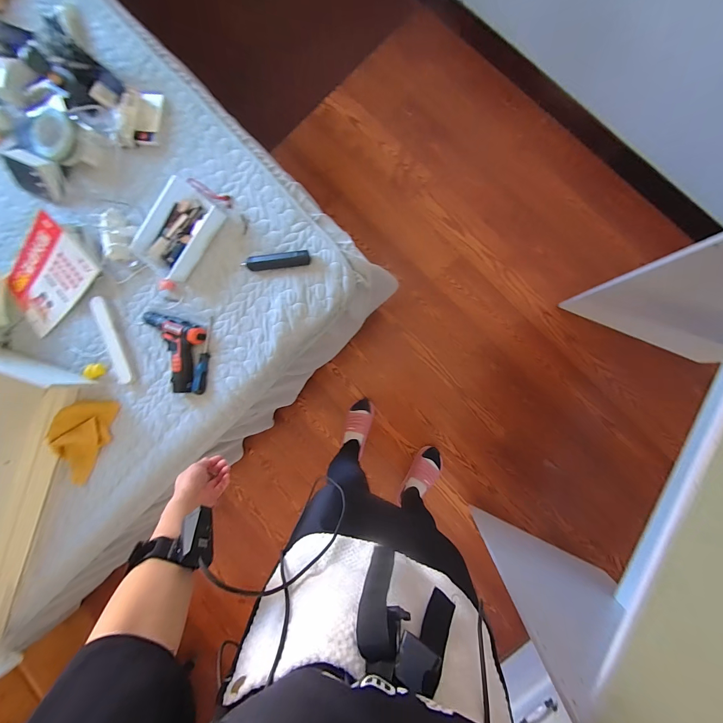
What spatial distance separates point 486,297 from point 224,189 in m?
0.905

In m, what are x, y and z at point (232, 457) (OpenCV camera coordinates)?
(-0.472, 0.354, 1.170)

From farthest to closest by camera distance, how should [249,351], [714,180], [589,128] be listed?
[589,128]
[714,180]
[249,351]

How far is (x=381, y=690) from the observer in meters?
0.212

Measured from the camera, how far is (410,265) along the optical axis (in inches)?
47.71

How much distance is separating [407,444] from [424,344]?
38.1 cm

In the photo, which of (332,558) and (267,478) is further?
(267,478)

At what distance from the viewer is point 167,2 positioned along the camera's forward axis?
112.8 cm

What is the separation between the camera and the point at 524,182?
1.155 m

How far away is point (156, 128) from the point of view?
86.3 cm

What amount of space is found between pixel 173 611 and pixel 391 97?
1.585 meters

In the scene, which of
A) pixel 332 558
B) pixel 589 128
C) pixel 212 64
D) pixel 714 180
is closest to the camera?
pixel 332 558

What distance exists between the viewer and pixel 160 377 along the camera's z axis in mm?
859

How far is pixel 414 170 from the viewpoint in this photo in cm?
119.2

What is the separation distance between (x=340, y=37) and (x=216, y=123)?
97.4 centimetres

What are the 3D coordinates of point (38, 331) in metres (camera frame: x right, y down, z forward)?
(-0.922, -0.084, 0.908)

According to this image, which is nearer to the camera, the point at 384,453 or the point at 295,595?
the point at 295,595

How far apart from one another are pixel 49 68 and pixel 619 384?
1907 mm

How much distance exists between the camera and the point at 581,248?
3.661 feet

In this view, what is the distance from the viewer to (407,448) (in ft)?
3.924

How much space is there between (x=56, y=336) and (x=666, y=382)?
1847 mm

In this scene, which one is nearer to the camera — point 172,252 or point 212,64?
point 172,252

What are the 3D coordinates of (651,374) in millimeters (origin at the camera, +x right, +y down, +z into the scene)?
(951, 44, 1044)
